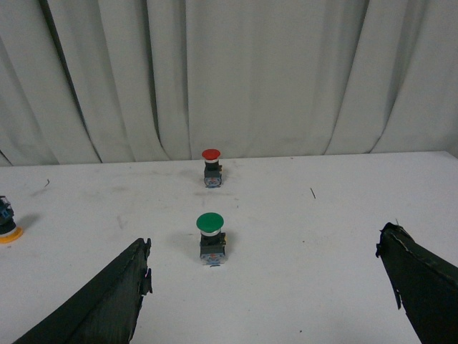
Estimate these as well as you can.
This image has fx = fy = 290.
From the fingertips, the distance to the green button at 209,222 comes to 11.8 in.
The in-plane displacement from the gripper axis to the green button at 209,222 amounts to 1.4 in left and 7.3 in down.
